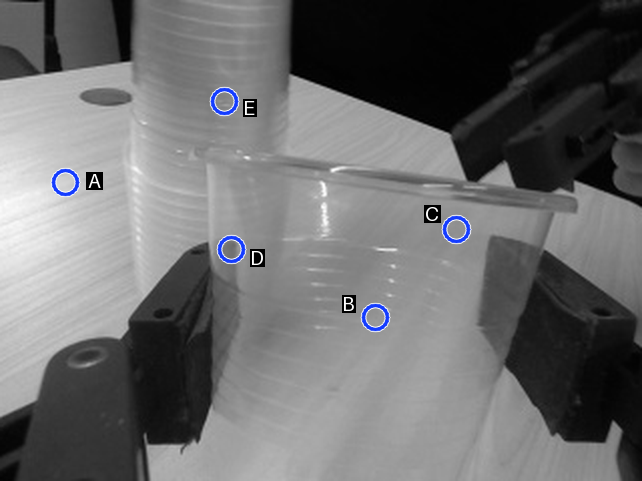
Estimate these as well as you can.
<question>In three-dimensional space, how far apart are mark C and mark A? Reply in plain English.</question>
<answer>Mark A lies at a distance from mark C of about 32.2 centimetres.</answer>
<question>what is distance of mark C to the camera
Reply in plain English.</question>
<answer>From the viewpoint of this photo, mark C is 6.1 centimetres away.</answer>
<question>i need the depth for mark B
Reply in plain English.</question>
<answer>Seen from the camera, mark B lies at a depth of 6.3 centimetres.</answer>
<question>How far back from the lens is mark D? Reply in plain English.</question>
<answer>Along the camera's viewing axis, mark D is 6.8 centimetres out.</answer>
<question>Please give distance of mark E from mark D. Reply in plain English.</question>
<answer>Taking depth into account, mark E and mark D are 10.0 centimetres apart.</answer>
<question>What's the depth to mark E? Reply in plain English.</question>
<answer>Mark E is at a depth of 15.2 centimetres.</answer>
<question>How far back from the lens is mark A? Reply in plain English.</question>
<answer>As far as I can tell, mark A is 30.9 centimetres from the camera.</answer>
